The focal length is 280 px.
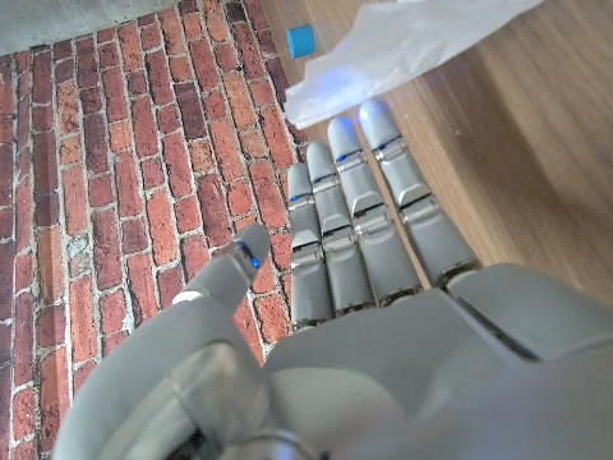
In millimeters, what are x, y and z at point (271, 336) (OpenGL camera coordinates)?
(-75, -211, -597)

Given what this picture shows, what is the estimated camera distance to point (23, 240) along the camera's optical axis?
68.7 centimetres

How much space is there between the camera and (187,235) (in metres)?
0.675

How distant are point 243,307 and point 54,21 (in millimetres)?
979

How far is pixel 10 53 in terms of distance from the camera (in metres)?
0.880

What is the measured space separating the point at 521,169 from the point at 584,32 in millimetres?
53

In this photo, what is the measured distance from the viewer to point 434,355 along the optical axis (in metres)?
0.059

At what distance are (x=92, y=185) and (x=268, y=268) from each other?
50.4 cm

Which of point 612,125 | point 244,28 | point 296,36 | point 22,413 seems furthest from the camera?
point 244,28

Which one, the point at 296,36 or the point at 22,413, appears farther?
the point at 22,413

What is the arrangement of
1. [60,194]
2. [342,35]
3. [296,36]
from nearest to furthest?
[342,35] < [296,36] < [60,194]

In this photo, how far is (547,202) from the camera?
0.132 m

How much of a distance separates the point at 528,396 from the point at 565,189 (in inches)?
4.40

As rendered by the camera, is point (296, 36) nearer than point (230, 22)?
Yes

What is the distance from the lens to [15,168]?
0.756 metres

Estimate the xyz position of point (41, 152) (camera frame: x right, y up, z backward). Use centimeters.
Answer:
(-70.9, 18.9, -76.7)

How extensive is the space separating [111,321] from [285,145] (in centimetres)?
55.5

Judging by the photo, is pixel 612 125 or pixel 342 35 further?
pixel 342 35

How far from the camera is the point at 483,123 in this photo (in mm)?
157

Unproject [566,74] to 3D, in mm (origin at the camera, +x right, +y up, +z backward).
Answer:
(101, 55, -112)

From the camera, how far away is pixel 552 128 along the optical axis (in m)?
0.122

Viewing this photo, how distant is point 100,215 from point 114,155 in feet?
0.516

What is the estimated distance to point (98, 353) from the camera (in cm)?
59.4
